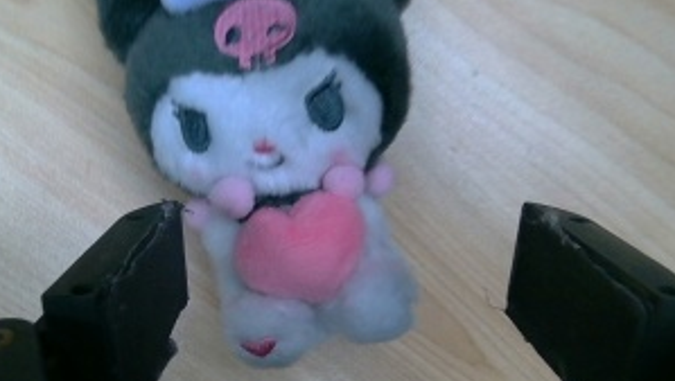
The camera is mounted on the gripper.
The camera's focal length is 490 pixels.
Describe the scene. A plush character with a black hood, a pink skull emblem and a white face lies on a light wood-grain surface, holding a pink heart. The black jaws of a gripper are open on either side of the view. Nothing else is clearly visible on the surface.
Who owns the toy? Can't tell from the photo.
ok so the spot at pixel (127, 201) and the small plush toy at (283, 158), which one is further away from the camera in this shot the spot at pixel (127, 201)
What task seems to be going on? The robot seems to be lining up its open gripper to pick up a plush toy.
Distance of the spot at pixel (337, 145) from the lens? approximately 11.8 cm
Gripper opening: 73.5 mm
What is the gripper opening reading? The gripper opening reads 73.5 mm.
